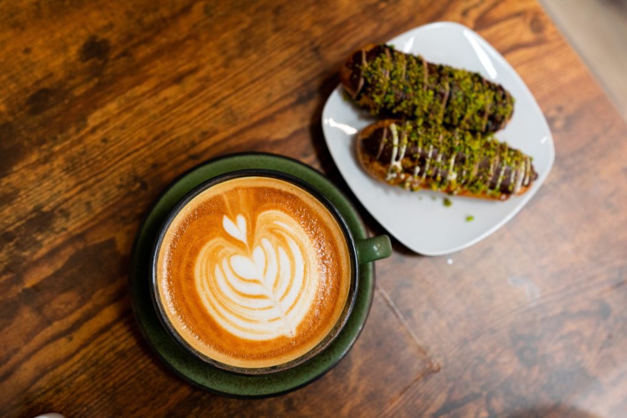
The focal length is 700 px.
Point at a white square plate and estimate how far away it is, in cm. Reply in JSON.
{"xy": [427, 206], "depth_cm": 47.2}
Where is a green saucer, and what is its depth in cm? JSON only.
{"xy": [201, 367], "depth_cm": 40.8}
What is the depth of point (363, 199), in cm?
46.0
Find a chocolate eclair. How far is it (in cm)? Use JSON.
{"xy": [443, 160], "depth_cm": 45.5}
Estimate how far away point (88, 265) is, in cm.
44.1
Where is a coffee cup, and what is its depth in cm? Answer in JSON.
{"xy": [258, 270], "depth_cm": 38.7}
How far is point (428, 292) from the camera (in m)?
0.478
